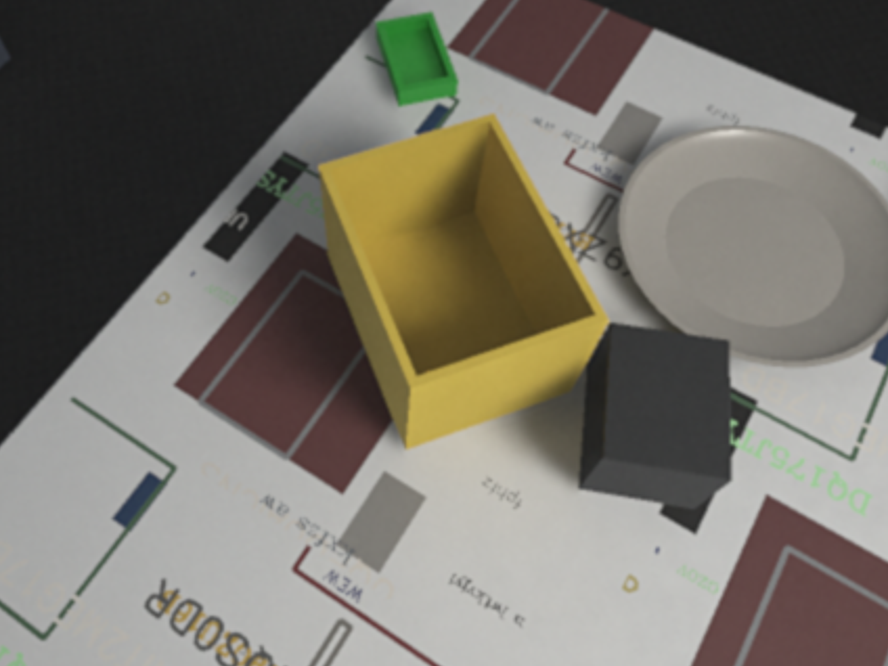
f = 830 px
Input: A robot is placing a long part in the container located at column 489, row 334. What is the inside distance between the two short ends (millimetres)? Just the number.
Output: 138
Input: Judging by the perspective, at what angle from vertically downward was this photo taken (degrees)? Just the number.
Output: 26
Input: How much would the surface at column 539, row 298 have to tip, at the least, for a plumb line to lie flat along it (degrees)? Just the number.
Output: 0
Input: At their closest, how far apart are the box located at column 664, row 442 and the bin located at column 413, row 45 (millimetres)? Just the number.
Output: 234
